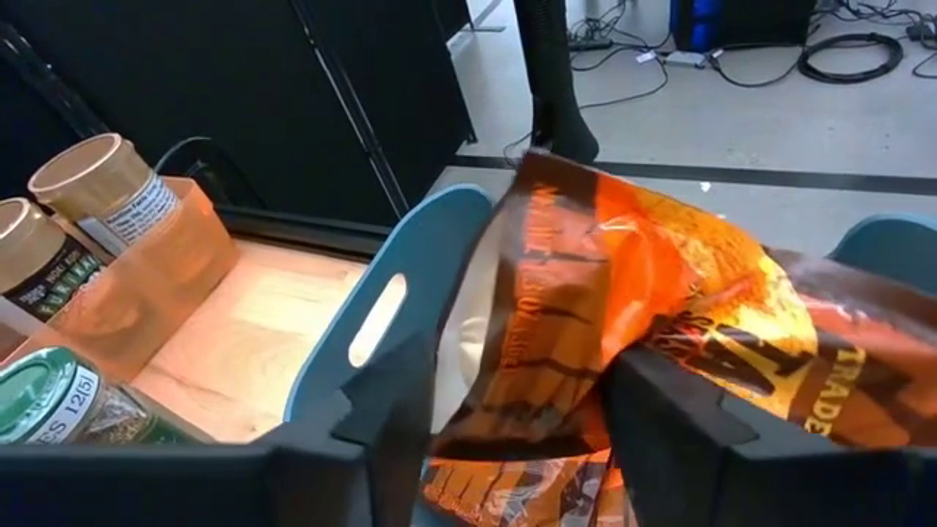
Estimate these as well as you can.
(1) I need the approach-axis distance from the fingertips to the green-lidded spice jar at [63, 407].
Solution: I'd say 3.9 centimetres.
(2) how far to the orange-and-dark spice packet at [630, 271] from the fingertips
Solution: I'd put it at 3.3 centimetres.
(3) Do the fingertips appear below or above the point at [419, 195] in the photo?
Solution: In the photo, the fingertips are below the point at [419, 195].
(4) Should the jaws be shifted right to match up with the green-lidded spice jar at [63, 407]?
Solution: no
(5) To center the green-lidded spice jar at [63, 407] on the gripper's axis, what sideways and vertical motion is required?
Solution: You'd move 15.2 centimetres to the left and 4.8 centimetres down.
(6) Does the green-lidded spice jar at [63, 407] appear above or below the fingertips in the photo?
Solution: In the photo, the green-lidded spice jar at [63, 407] is below the fingertips.
